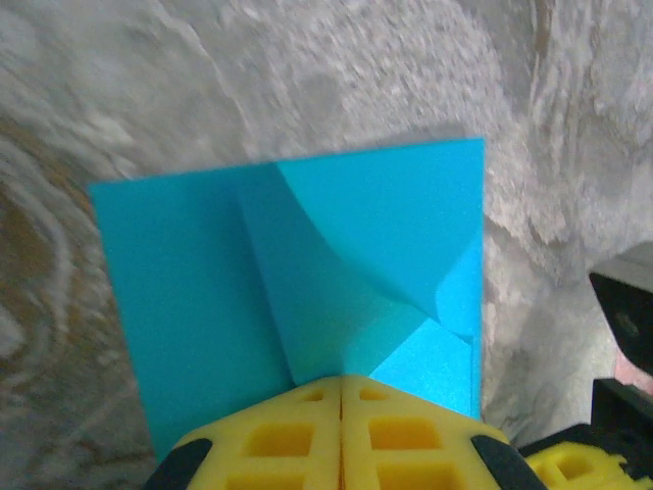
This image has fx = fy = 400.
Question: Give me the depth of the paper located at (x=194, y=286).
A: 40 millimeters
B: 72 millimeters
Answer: B

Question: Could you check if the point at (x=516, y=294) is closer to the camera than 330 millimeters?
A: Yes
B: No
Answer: A

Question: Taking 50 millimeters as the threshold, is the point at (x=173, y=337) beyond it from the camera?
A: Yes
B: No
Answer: A

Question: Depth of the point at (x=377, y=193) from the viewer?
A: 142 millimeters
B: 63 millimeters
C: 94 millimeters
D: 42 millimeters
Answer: C

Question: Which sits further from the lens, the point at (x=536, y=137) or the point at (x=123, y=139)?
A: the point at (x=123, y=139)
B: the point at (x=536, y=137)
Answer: B

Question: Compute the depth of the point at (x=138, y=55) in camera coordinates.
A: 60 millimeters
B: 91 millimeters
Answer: A

